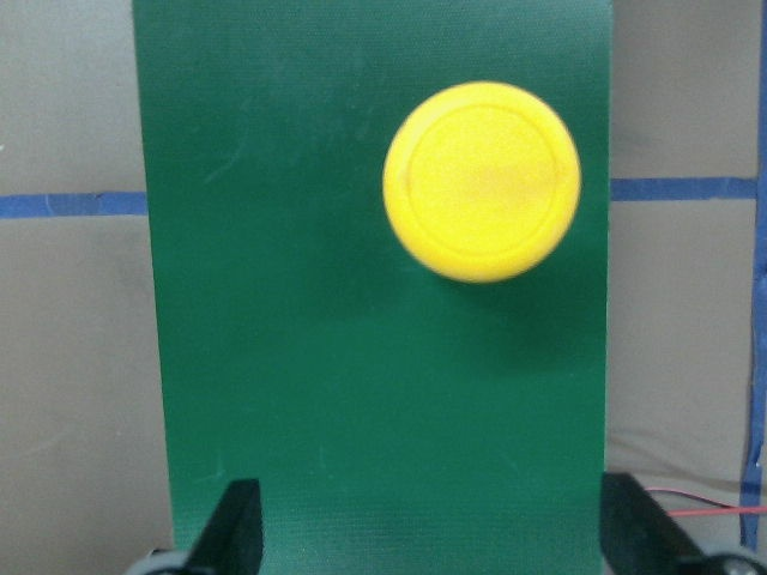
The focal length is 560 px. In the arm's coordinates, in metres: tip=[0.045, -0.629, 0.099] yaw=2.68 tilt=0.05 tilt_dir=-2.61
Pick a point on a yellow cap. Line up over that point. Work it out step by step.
Yellow cap: pixel (482, 179)
Going straight down, the gripper lands at: (418, 451)
Gap right in the image ≈ 0.014 m
Gap up in the image ≈ 0.086 m
Image right, in the arm's axes = (cos(yaw), sin(yaw)) = (cos(2.68), sin(2.68)) = (-0.895, 0.445)
Image up, in the arm's axes = (-sin(yaw), cos(yaw)) = (-0.445, -0.895)
Move = gap right × image right + gap up × image up = 0.014 × (-0.895, 0.445) + 0.086 × (-0.445, -0.895) = (-0.051, -0.071) m
Goal = tip + move = (0.045, -0.629) + (-0.051, -0.071) = (-0.006, -0.700) m
Distance to move = √((-0.051)² + (-0.071)²) = 0.087 m
Lined up before moving (within 0.02 m)? 0.087 ≥ 0.02, so no
